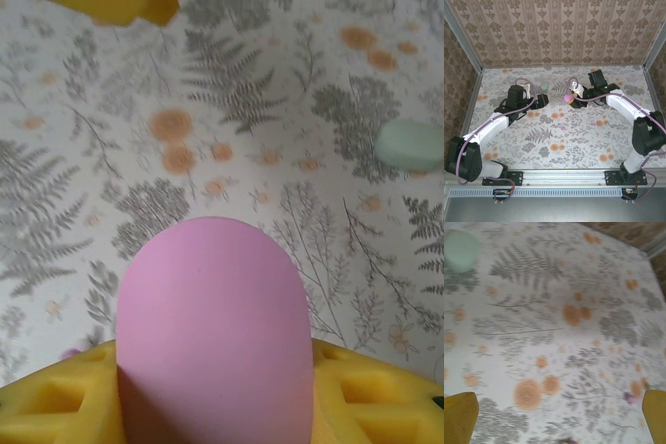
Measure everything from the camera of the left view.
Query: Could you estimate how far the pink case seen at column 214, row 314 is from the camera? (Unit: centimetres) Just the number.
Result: 7.1
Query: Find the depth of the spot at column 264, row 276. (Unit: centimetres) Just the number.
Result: 7.3
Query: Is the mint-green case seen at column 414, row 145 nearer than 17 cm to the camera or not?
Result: no
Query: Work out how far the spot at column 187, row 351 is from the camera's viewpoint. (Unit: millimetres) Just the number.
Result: 70
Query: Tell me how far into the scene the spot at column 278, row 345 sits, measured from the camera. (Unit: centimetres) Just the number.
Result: 7.1
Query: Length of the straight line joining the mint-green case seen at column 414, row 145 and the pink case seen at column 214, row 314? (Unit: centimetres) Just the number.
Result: 29.9
